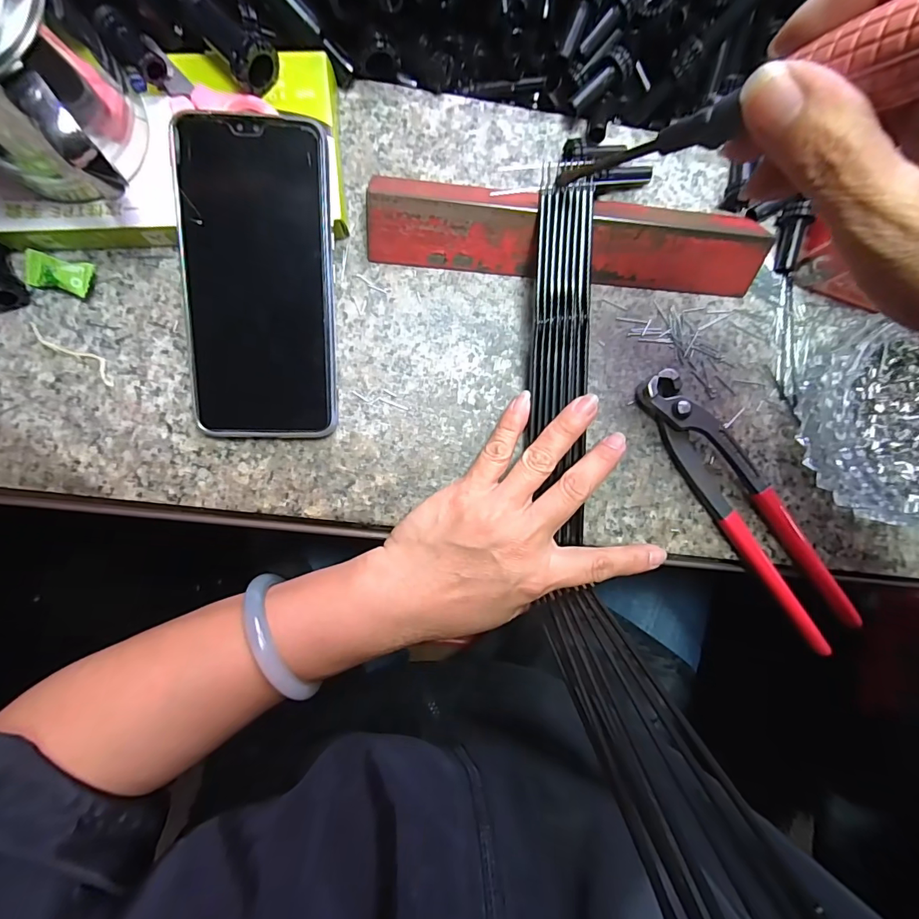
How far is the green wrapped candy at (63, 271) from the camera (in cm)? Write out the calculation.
Edge pixels: (23, 266), (94, 283)
Physical span across the view ≈ 3.9 cm
Apparent span = √((94 − 23)² + (283 − 266)²) = 73 px
Focal length ≈ 450 px
Depth = focal length × physical span / apparent span = 450 × 3.9 / 73 = 24.0 cm
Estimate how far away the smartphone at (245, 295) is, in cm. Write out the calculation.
Edge pixels: (249, 114), (265, 437)
Physical span across the view ≈ 16.9 cm
Apparent span = √((265 − 249)² + (437 − 114)²) = 323 px
Depth = focal length × physical span / apparent span = 450 × 16.9 / 323 = 23.5 cm
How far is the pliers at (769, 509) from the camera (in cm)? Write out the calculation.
Edge pixels: (640, 383), (831, 652)
Physical span across the view ≈ 20.0 cm
Apparent span = √((831 − 640)² + (652 − 383)²) = 330 px
Depth = focal length × physical span / apparent span = 450 × 20.0 / 330 = 27.3 cm
